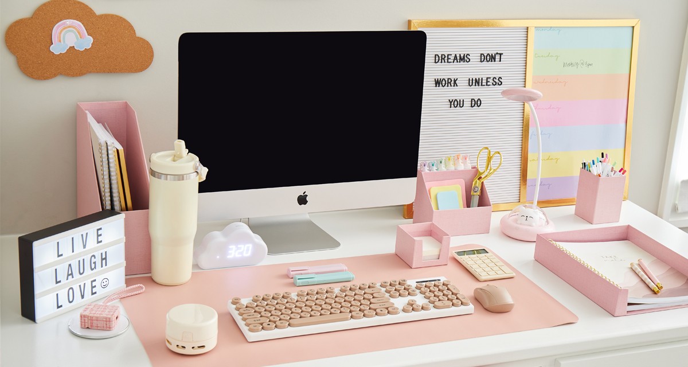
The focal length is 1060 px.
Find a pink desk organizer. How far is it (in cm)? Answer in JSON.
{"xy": [134, 170], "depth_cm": 215.8}
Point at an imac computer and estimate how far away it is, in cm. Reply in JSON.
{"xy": [301, 125], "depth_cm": 215.8}
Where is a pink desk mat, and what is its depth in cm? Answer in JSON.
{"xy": [331, 342], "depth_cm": 184.3}
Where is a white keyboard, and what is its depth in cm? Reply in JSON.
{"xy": [347, 308], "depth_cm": 192.8}
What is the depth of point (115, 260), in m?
1.972
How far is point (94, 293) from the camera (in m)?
1.946
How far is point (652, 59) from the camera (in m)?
2.635
